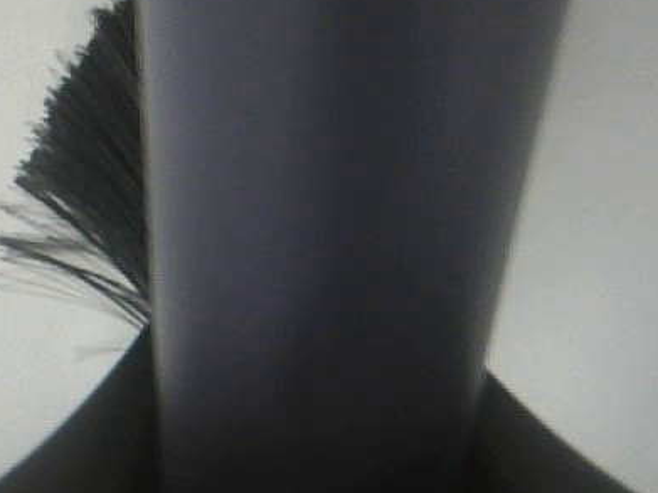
The camera depth at the surface at <636, 330> is 195 mm.
Comparing the surface at <650, 5> with the surface at <157, 487>, the nearer to the camera is the surface at <157, 487>.
The actual distance between the surface at <251, 345> and the surface at <308, 308> is close to 7 mm.
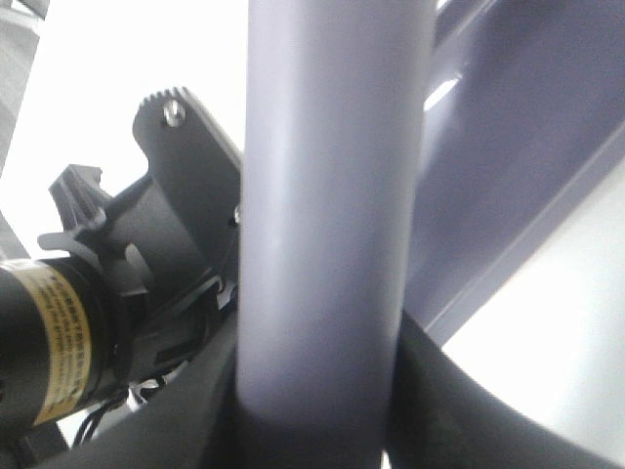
The camera depth at the surface at <450, 373> is 87 mm.
Comparing the brush handle at <333, 194> with the surface at <476, 304>, the nearer to the camera is the brush handle at <333, 194>.
The actual distance between the dustpan at <533, 137> and the brush handle at <333, 194> is close to 159 mm.
